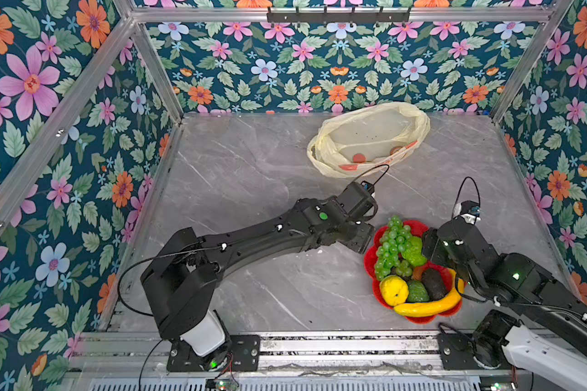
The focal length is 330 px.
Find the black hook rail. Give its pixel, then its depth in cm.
(324, 17), 94.2 cm
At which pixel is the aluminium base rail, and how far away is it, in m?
(351, 354), 0.766 m
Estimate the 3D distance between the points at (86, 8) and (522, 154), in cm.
134.0
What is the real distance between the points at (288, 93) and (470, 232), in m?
0.797
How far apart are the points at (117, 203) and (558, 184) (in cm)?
125.6
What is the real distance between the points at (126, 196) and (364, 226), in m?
0.708
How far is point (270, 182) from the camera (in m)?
1.057
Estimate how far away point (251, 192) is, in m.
1.027
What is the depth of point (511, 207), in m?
0.997
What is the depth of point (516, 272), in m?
0.532
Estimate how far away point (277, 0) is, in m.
0.934
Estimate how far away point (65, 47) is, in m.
0.736
